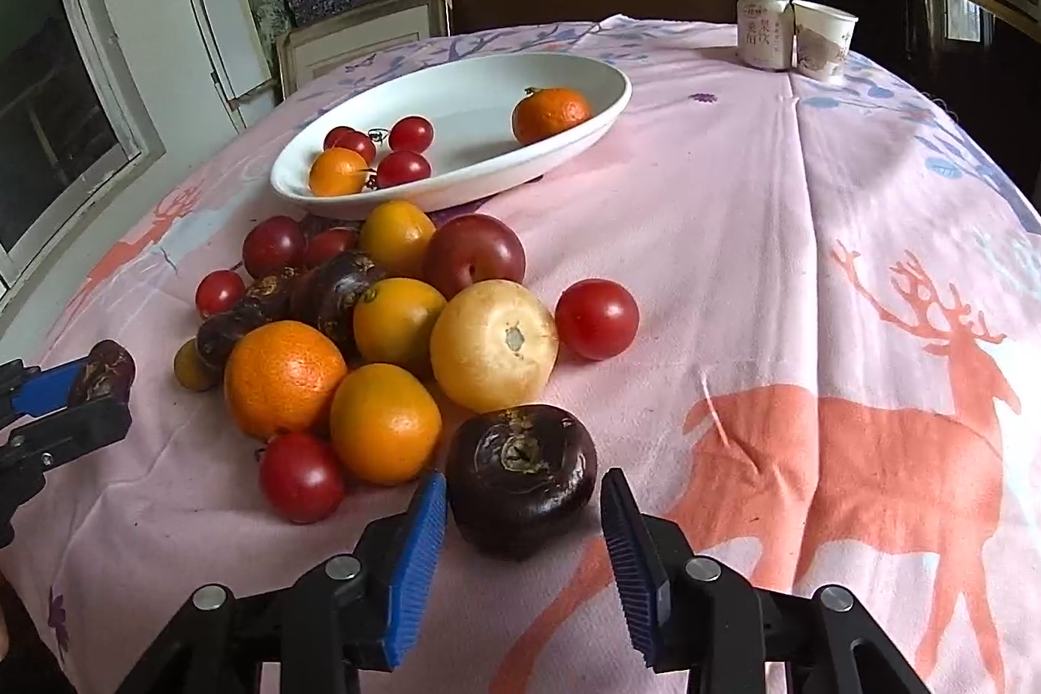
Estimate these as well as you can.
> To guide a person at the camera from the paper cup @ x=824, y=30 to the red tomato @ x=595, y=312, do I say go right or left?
left
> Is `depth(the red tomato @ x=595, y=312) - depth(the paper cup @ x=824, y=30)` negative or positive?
negative
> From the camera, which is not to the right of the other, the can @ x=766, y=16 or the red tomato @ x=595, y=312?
the red tomato
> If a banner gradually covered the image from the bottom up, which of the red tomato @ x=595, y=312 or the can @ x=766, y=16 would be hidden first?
the red tomato
